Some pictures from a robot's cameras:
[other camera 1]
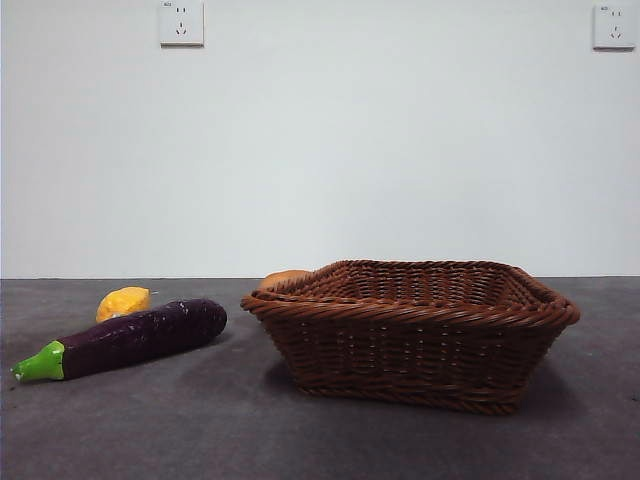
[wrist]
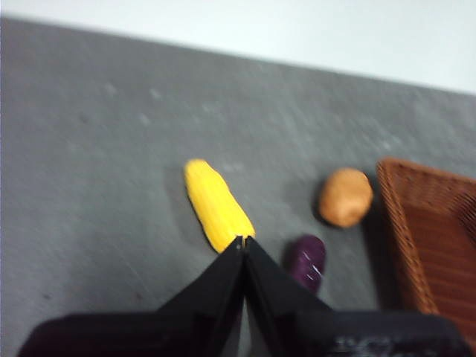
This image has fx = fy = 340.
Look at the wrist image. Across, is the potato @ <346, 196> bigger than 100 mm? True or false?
False.
